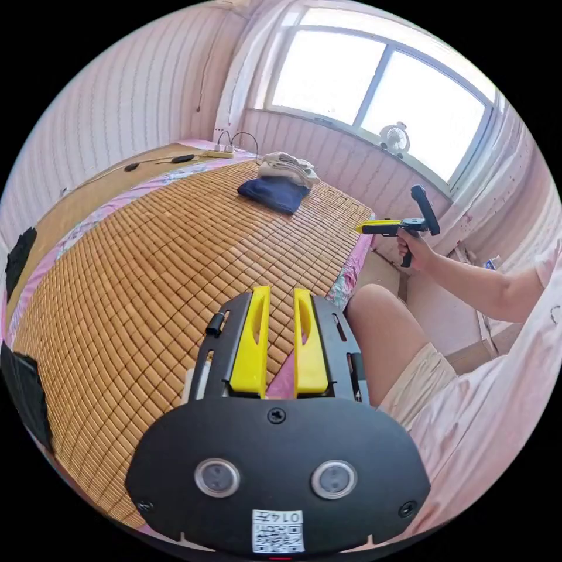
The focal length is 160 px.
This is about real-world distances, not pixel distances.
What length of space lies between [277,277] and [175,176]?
0.630m

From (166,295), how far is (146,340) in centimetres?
8.6

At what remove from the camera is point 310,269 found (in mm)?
362

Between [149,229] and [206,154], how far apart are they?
70.4cm

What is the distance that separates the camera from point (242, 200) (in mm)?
460

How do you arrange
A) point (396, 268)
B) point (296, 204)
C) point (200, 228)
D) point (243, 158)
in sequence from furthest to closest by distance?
point (396, 268), point (243, 158), point (296, 204), point (200, 228)

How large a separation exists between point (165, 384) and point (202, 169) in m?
0.782

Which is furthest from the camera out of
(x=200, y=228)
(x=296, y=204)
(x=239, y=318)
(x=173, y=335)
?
(x=296, y=204)

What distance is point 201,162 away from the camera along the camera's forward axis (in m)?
0.616

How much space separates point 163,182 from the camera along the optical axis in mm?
455

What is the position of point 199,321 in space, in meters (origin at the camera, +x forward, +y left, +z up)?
(0.241, 0.134, -0.057)

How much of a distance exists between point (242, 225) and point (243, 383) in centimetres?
39.3

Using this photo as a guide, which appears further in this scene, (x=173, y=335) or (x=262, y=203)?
(x=262, y=203)

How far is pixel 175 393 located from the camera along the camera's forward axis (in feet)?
0.557

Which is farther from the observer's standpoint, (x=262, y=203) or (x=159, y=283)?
(x=262, y=203)

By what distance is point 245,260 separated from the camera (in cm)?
33.0

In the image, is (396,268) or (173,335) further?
(396,268)

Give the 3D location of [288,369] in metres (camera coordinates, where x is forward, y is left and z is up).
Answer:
(0.232, -0.008, -0.127)

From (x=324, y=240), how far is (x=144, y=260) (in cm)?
44.6

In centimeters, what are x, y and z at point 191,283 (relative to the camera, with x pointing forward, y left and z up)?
(27.1, 16.5, 0.4)

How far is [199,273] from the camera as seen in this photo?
0.946 ft

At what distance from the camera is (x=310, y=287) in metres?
0.334

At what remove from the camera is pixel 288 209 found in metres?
0.457
